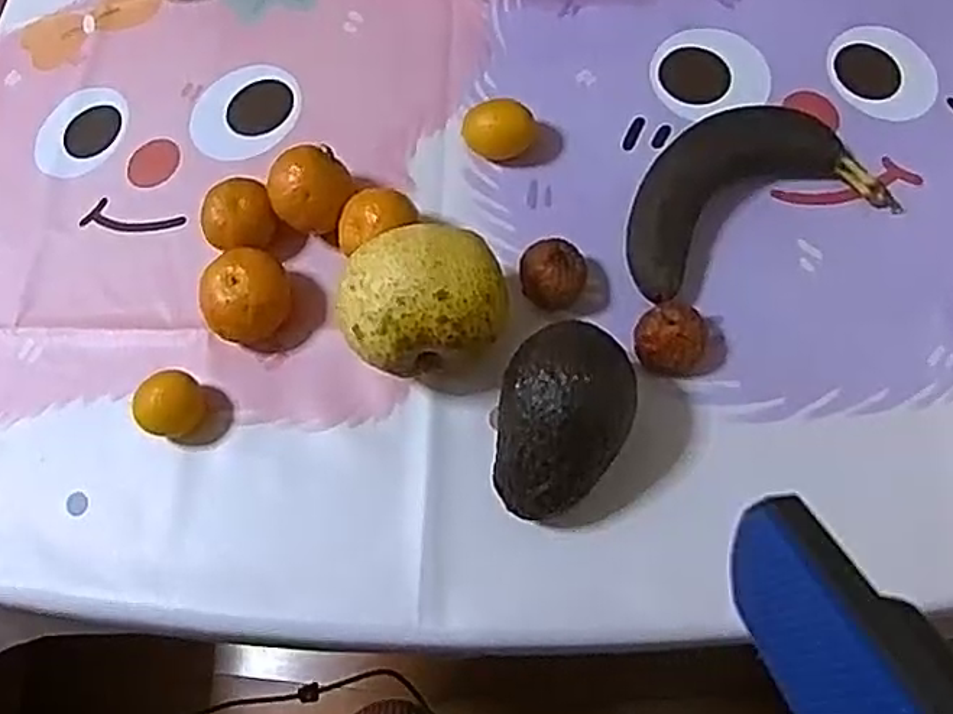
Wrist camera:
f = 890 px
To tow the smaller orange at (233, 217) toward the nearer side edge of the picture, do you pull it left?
yes

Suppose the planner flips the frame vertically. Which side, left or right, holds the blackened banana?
right

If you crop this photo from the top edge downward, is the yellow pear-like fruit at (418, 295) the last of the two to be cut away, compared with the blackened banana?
yes

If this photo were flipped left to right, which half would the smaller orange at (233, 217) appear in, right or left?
right

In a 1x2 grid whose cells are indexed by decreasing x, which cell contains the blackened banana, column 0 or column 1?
column 0

